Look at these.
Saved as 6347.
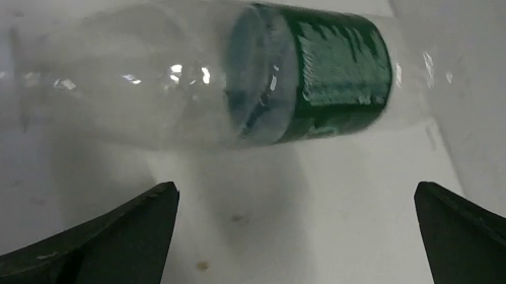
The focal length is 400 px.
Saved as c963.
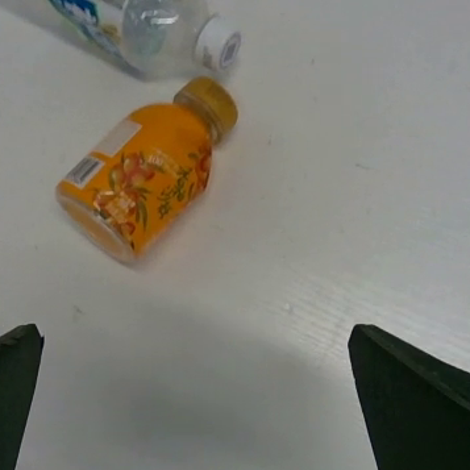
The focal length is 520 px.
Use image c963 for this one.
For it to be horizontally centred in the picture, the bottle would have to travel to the right.
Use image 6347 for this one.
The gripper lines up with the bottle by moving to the left.
